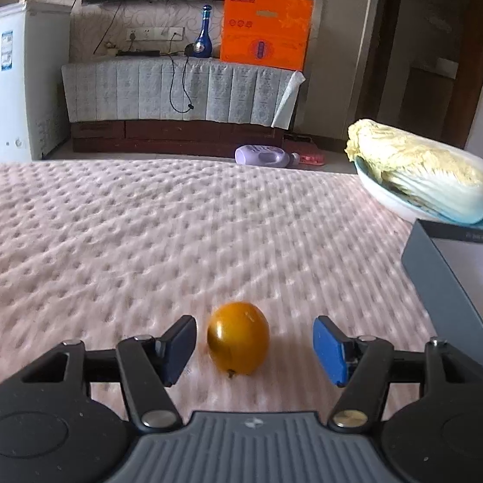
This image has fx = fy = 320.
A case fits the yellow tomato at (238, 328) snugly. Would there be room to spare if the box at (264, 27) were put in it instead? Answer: No
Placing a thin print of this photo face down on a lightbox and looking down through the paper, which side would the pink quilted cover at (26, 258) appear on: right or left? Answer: Right
